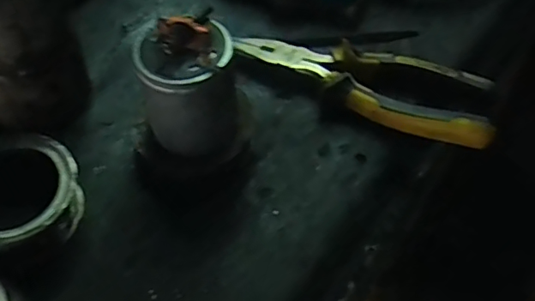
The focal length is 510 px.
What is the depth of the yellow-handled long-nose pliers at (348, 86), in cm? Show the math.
Opposite edges: (233, 49), (489, 119)
True size across the line of sight ≈ 16.9 cm
Apparent size = √((489 − 233)² + (119 − 49)²) = 265 px
Depth = focal length × true size ÷ apparent size = 510 × 16.9 ÷ 265 = 32.5 cm
